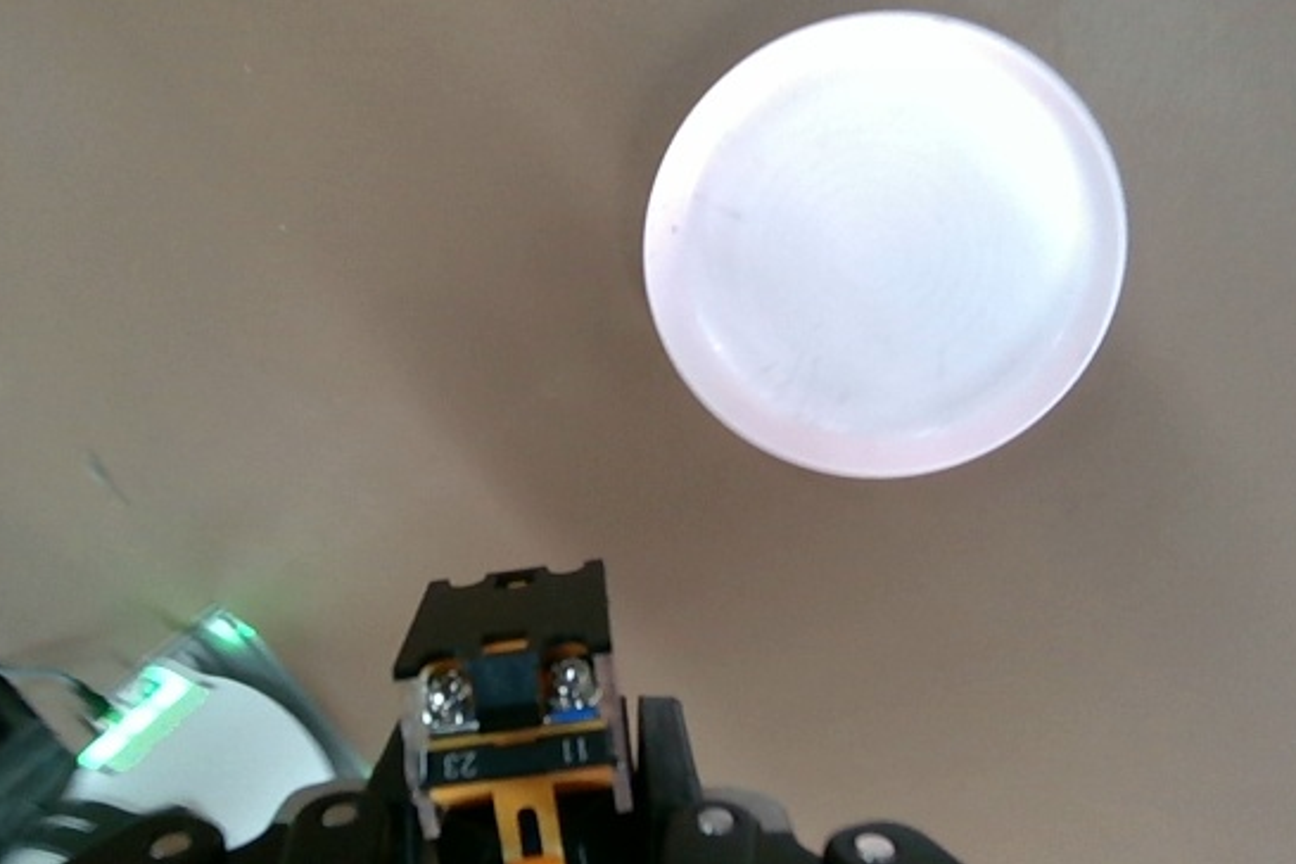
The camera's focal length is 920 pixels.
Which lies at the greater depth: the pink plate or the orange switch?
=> The pink plate.
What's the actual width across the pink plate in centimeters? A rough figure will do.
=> 19 centimetres.
